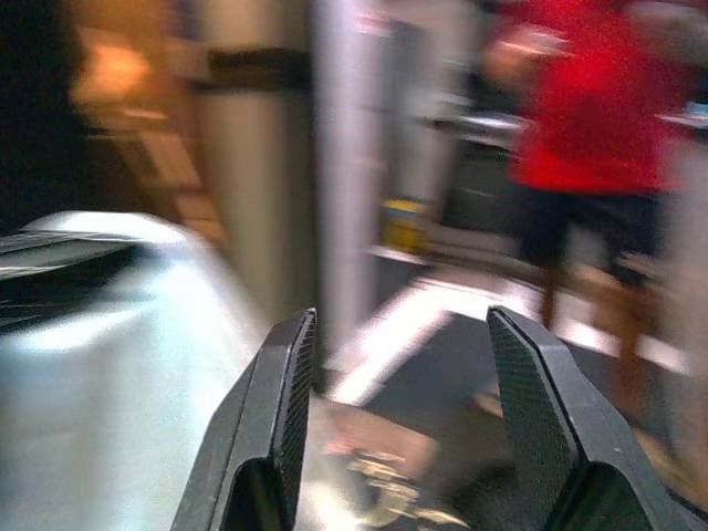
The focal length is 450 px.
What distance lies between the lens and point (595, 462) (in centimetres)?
6.6

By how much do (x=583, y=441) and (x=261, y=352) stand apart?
5.6 centimetres

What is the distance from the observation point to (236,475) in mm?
64

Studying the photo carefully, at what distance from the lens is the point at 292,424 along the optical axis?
0.077m

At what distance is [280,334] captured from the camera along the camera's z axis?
0.305 ft

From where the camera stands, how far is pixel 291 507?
2.83 inches

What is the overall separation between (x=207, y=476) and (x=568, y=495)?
55 millimetres

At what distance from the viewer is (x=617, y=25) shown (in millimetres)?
868

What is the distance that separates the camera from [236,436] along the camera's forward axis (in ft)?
0.227

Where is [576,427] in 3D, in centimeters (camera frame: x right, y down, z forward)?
(3.5, 2.7, 7.1)

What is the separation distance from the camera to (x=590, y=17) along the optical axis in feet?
2.841

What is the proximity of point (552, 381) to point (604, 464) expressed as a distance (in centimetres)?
1.5

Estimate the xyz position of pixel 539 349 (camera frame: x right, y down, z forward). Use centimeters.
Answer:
(3.3, 1.6, 8.1)

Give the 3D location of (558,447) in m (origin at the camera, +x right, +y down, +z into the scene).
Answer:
(0.033, 0.031, 0.073)

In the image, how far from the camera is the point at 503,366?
0.105m
